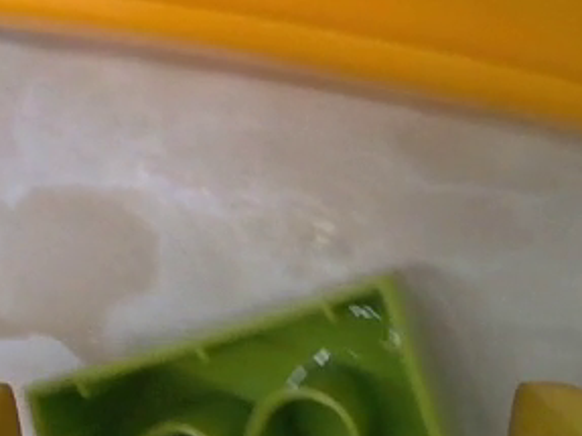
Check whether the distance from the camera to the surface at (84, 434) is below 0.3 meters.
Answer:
Yes
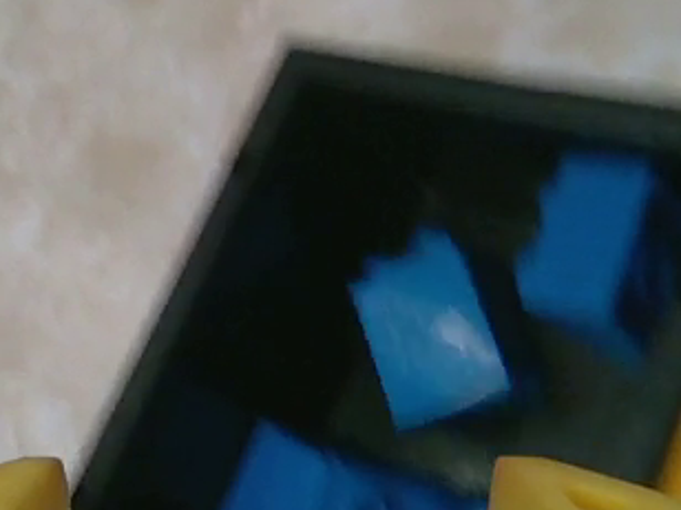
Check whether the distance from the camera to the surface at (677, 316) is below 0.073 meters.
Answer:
No
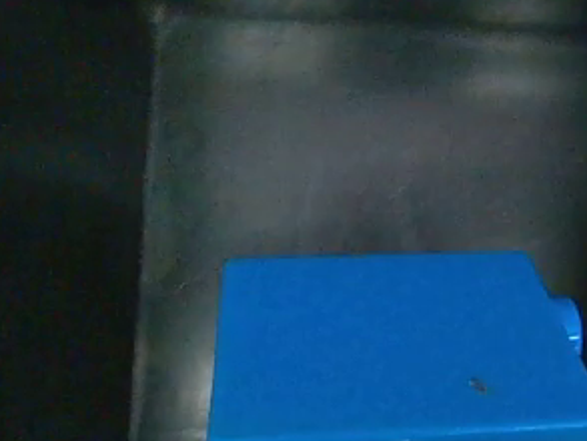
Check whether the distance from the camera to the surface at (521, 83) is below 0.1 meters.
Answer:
No
